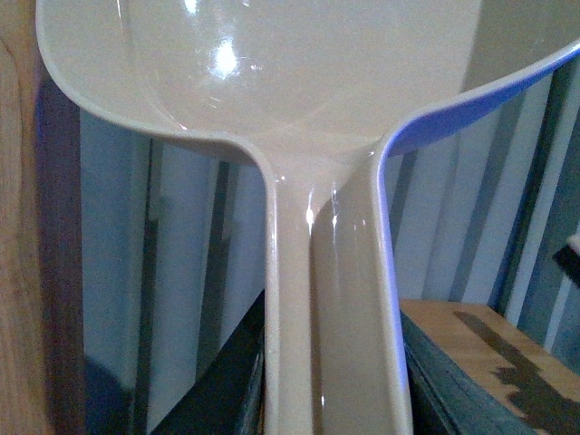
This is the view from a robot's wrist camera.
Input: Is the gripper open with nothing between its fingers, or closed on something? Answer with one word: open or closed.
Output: closed
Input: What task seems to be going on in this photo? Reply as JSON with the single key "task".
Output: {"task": "holding up or moving a glossy cream object with a narrow stem and a wide flared end"}
Input: how far away is pixel [429, 227] from the camera in this shot
Use cm. Reply in plain English.
Output: Pixel [429, 227] sits about 76.9 cm away.
Input: what is distance of pixel [343, 101] to the camera
Use cm. Reply in plain English.
Output: Looks like 16.7 cm.
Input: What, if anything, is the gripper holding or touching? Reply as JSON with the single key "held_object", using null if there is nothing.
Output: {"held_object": "glossy cream object with a narrow stem and a wide flared end"}
